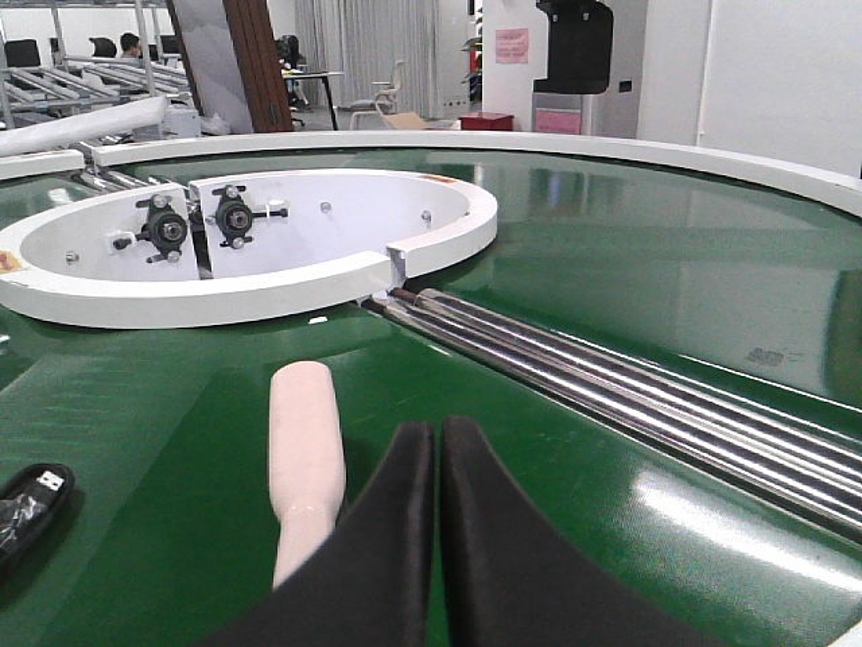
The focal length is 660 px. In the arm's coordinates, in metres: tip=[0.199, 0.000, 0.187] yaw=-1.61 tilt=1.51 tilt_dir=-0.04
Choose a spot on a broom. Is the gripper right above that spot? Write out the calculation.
Broom: at (306, 465)
Where the gripper would land: below the picture
Offset right in the picture ≈ -0.062 m
Offset up in the picture ≈ 0.165 m
Picture right, in the arm's axes = (cos(yaw), sin(yaw)) = (cos(-1.61), sin(-1.61)) = (-0.039, -0.999)
Picture up, in the arm's axes = (-sin(yaw), cos(yaw)) = (0.999, -0.039)
Move = offset right · picture right + offset up · picture up = -0.062 · (-0.039, -0.999) + 0.165 · (0.999, -0.039) = (0.167, 0.056) m
New position = tip + move = (0.199, 0.000) + (0.167, 0.056) = (0.366, 0.056) m
Length of the move = √(0.167² + 0.056²) = 0.176 m
Lined up (within 0.02 m)? 0.176 ≥ 0.02, so no
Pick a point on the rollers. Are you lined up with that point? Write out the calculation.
Rollers: at (647, 391)
Where the gripper would land: below the picture
Offset right in the picture ≈ 0.161 m
Offset up in the picture ≈ 0.327 m
Picture right, in the arm's axes = (cos(yaw), sin(yaw)) = (cos(-1.61), sin(-1.61)) = (-0.039, -0.999)
Picture up, in the arm's axes = (-sin(yaw), cos(yaw)) = (0.999, -0.039)
Move = offset right · picture right + offset up · picture up = 0.161 · (-0.039, -0.999) + 0.327 · (0.999, -0.039) = (0.320, -0.174) m
New position = tip + move = (0.199, 0.000) + (0.320, -0.174) = (0.519, -0.174) m
Length of the move = √(0.320² + (-0.174)²) = 0.364 m
Lined up (within 0.02 m)? 0.364 ≥ 0.02, so no
